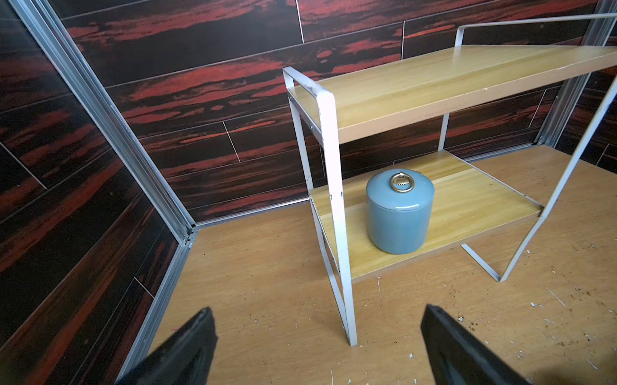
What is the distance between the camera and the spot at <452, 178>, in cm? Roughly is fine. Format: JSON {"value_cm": 37}
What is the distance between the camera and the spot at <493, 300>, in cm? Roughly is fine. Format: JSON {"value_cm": 36}
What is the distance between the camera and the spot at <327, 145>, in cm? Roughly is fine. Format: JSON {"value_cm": 16}
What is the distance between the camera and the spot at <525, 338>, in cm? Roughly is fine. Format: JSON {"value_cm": 32}
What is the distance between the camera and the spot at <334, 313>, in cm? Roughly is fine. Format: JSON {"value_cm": 39}
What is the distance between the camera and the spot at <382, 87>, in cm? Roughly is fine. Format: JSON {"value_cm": 23}
